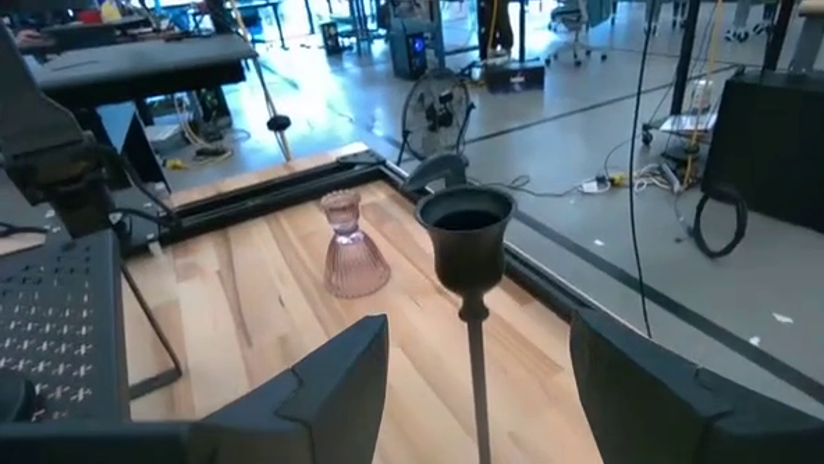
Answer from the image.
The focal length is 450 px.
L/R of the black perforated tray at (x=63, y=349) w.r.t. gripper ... Left
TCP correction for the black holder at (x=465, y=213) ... Left by 0.3 cm; up by 1.4 cm
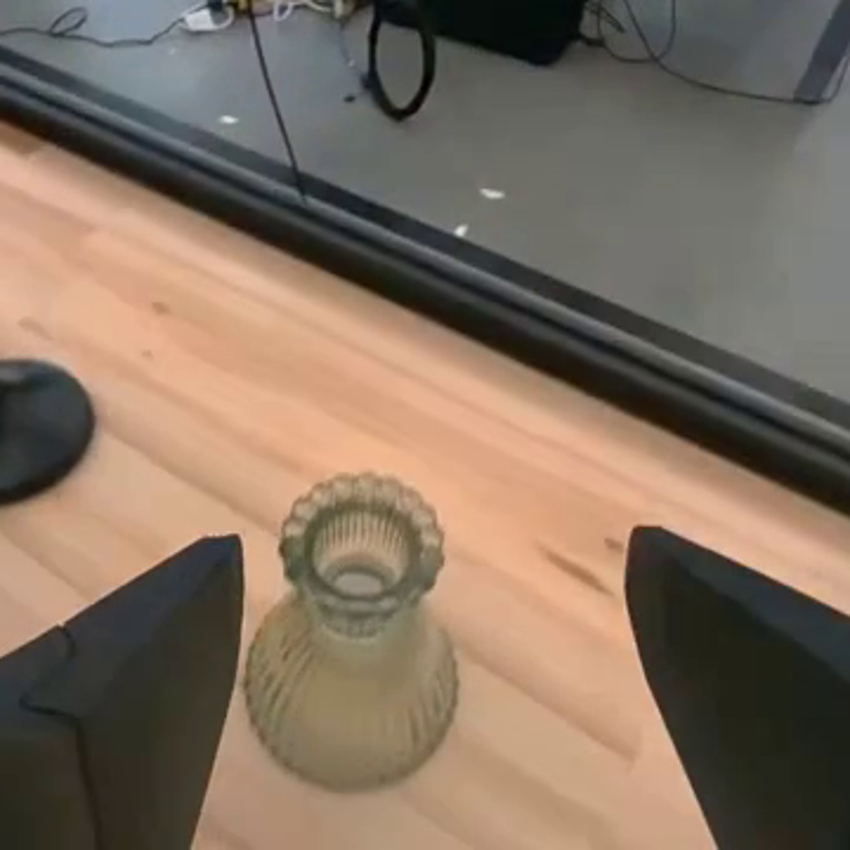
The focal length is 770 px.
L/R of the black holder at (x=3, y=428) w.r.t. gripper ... Left
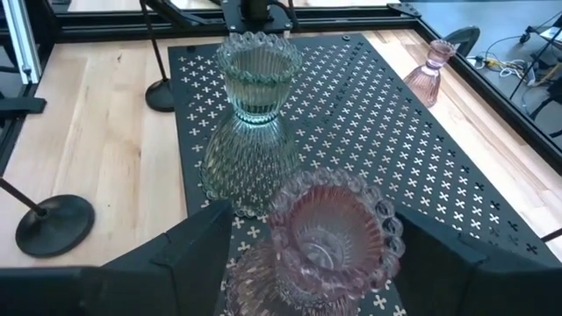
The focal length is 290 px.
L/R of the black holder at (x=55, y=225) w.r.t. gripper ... Left
